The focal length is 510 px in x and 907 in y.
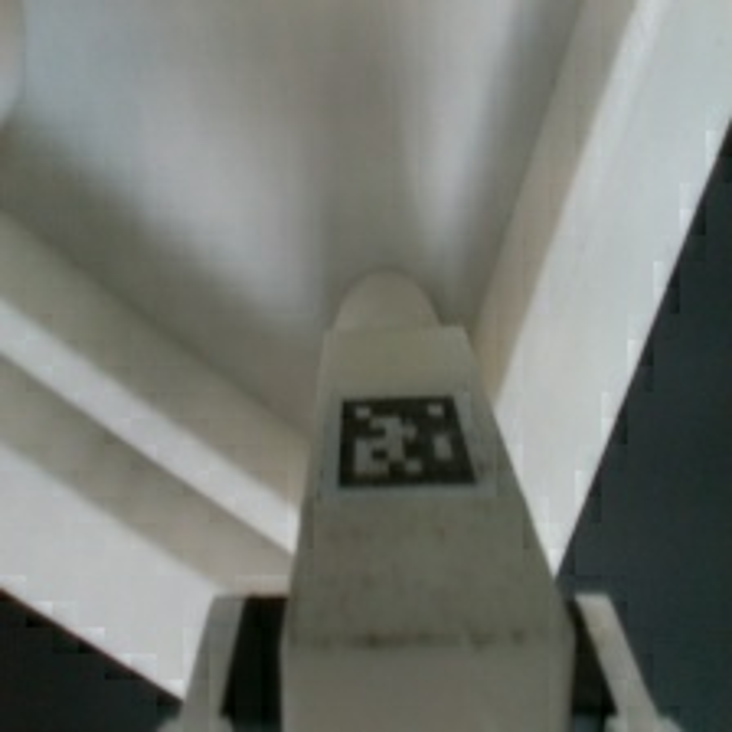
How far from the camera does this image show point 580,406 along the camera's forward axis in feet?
0.38

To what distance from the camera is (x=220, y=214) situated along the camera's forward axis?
0.13 m

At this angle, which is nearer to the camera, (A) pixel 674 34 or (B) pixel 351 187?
(A) pixel 674 34

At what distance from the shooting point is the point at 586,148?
106mm

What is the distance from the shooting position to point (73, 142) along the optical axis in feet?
0.40

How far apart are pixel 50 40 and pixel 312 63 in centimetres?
6.0

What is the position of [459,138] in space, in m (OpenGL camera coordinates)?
(0.022, 0.031, -0.129)

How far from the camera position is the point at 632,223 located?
110mm

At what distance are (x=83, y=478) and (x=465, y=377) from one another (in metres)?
0.09

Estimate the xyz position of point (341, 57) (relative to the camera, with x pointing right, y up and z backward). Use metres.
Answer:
(-0.007, 0.041, -0.124)

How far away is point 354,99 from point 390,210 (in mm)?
18

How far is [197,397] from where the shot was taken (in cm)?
12.1

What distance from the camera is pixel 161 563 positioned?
119 mm

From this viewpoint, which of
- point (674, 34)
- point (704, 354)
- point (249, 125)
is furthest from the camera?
point (704, 354)

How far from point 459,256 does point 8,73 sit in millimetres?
107

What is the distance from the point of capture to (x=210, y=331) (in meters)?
0.13

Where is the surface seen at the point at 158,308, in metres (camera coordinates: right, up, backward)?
(-0.053, 0.007, -0.130)

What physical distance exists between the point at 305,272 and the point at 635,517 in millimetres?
107

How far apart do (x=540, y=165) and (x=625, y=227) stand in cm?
2.2

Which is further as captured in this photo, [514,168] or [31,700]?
[31,700]

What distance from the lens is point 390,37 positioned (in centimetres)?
12.4

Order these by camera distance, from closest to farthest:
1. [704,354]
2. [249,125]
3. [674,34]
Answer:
[674,34]
[249,125]
[704,354]

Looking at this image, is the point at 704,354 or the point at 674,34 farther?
the point at 704,354
